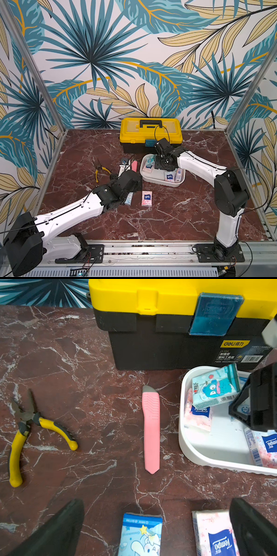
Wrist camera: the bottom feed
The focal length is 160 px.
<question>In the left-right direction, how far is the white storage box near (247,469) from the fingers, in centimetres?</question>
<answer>right 12.1 centimetres</answer>
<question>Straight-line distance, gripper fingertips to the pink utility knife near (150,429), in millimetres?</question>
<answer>183 millimetres</answer>
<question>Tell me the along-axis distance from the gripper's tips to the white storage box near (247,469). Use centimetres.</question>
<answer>9.2 centimetres</answer>
